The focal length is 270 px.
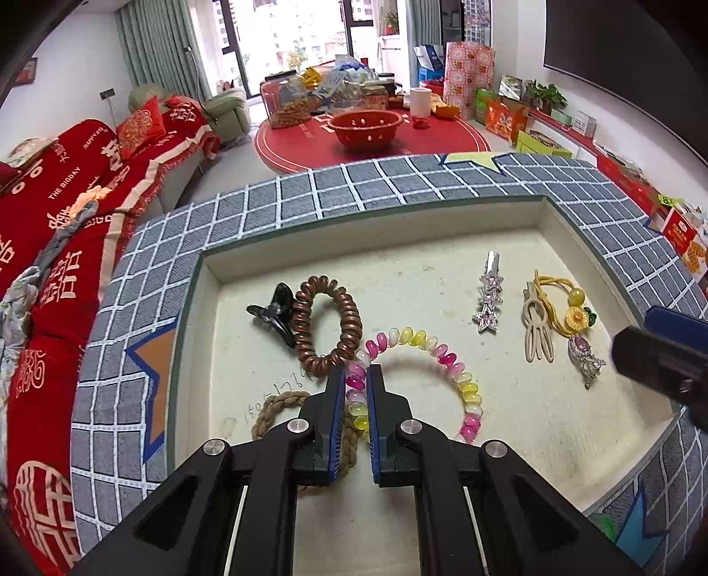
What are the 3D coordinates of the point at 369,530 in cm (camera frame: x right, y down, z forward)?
(0.6, 10.8, 9.7)

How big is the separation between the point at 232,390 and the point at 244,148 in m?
2.345

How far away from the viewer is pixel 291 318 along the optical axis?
0.152m

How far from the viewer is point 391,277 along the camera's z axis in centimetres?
18.3

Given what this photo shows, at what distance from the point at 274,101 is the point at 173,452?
3.931 ft

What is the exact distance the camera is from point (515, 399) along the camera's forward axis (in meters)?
0.126

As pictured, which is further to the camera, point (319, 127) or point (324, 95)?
point (324, 95)

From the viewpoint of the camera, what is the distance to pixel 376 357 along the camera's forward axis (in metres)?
0.137

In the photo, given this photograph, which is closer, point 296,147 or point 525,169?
point 525,169

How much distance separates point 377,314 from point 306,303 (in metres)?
0.044

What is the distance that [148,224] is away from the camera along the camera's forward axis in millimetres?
280

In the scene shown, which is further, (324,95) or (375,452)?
(324,95)

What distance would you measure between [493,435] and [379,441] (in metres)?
0.081

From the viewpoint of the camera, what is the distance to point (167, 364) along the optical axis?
16.2 centimetres

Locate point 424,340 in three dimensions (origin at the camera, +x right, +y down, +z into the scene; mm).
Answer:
(35, 19, 141)

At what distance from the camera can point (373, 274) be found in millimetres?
187

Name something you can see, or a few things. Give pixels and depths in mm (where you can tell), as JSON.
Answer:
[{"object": "shallow cream tray", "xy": [442, 247], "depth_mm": 196}, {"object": "red sofa", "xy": [61, 210]}, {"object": "braided tan tie", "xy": [275, 412]}, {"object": "brown spiral tie", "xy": [327, 328]}, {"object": "red round table", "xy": [309, 149], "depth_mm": 624}]

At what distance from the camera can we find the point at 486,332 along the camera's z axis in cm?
15.2
